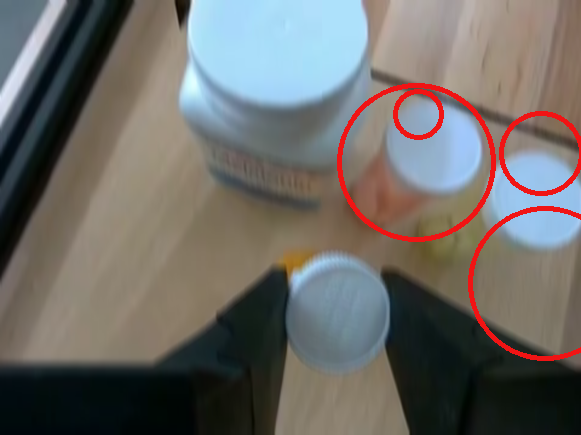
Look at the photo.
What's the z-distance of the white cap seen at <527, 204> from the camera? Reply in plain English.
105 mm, roughly.

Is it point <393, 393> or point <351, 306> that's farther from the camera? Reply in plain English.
Point <393, 393> is more distant.

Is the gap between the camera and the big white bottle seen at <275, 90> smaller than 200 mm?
Yes

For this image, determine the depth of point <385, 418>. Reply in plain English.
Point <385, 418> sits about 143 mm away.

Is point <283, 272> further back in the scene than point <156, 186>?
No

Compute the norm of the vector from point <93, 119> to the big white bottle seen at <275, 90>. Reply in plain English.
It's about 150 mm.

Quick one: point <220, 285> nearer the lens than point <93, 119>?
Yes

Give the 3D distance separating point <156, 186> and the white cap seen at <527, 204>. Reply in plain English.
Roughly 130 mm.

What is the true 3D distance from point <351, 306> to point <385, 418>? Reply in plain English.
Somewhere around 79 mm.

